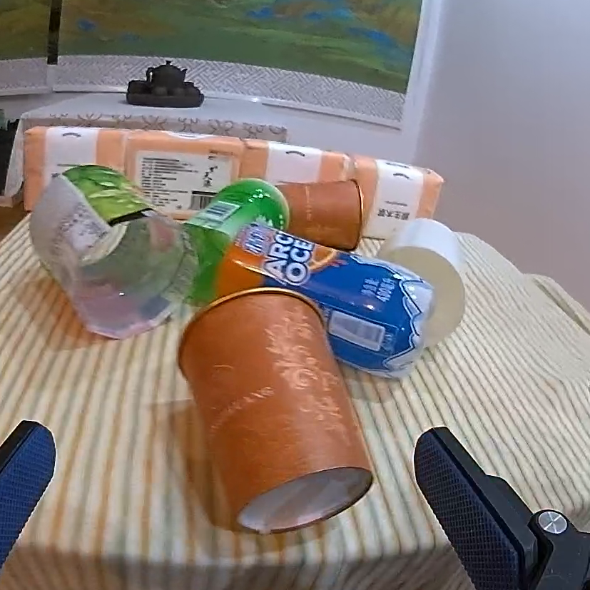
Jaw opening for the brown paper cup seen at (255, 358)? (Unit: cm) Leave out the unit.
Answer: 5.6
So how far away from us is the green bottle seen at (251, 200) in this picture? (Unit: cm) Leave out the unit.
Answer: 33.3
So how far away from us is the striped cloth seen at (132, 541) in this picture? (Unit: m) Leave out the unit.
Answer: 0.147
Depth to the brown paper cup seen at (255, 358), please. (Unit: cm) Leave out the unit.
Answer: 16.4
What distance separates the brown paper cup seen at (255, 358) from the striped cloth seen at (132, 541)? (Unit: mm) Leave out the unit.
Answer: 87
